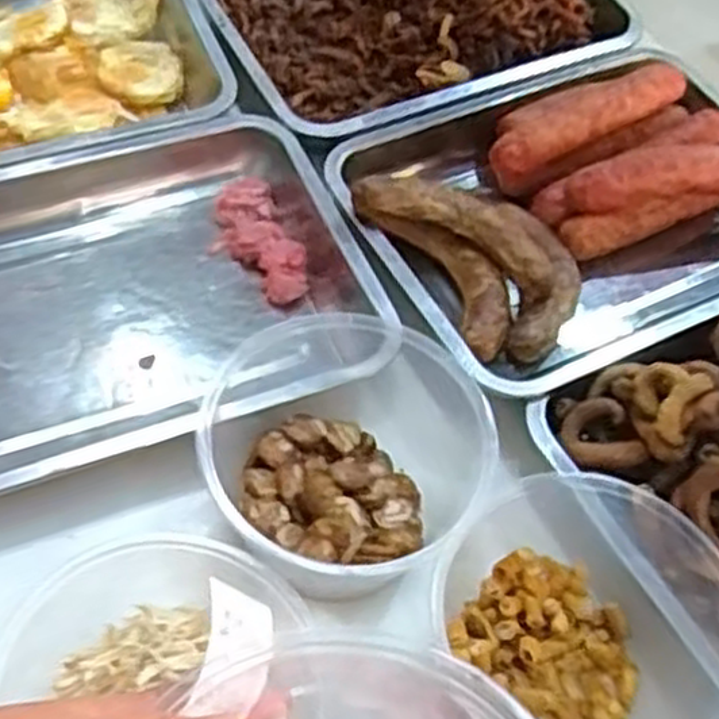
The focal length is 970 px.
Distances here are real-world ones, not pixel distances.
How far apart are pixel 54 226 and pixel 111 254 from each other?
0.159ft

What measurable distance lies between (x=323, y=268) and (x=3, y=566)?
0.332m

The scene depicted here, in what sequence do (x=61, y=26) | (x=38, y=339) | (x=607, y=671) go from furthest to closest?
(x=61, y=26) > (x=38, y=339) > (x=607, y=671)

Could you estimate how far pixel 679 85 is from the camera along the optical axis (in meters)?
0.843

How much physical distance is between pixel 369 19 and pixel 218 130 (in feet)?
0.685

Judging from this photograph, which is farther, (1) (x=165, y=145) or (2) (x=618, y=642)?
(1) (x=165, y=145)

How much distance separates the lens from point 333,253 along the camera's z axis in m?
0.763

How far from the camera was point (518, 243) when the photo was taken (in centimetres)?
72.3

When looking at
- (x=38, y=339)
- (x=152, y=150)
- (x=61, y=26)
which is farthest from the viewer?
(x=61, y=26)

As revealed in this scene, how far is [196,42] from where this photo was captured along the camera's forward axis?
0.884 meters

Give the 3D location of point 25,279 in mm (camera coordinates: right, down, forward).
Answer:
(-254, -61, 720)

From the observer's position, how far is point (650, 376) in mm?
643

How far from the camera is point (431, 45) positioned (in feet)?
2.896

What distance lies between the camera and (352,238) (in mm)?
725

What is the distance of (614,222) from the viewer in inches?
30.31

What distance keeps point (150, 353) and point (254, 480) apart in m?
0.145

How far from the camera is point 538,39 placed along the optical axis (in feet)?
2.888

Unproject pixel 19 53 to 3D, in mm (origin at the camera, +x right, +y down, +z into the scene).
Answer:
(-301, -270, 850)

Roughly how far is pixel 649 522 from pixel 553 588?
70 millimetres

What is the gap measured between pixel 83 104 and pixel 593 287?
1.447 ft

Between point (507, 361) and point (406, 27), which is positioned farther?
point (406, 27)

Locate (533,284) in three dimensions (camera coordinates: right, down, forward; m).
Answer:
(0.123, -0.053, 0.715)

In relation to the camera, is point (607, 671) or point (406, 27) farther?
point (406, 27)
